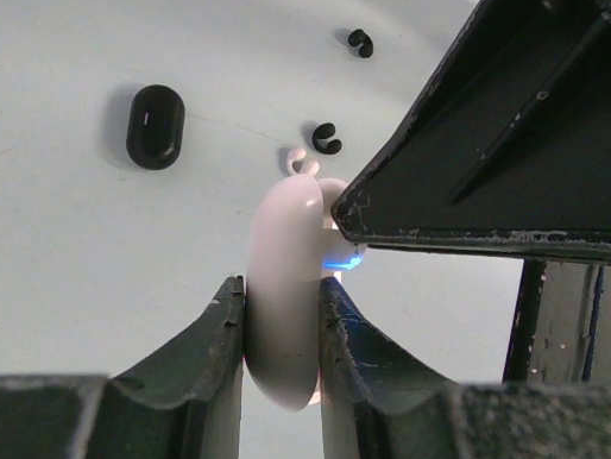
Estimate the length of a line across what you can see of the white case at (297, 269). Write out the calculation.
Actual size ≈ 6.1 cm
Edge pixels: (260, 387), (327, 178)
Apparent size = √((327 - 260)² + (387 - 178)²) = 219 px
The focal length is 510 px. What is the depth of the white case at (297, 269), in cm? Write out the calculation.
Depth = focal length · actual size / apparent size = 510 · 6.1 / 219 = 14.2 cm
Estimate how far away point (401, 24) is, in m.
0.49
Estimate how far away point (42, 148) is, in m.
0.37
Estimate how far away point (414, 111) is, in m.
0.13
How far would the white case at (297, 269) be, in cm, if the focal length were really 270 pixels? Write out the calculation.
Depth = focal length · actual size / apparent size = 270 · 6.1 / 219 = 7.5 cm
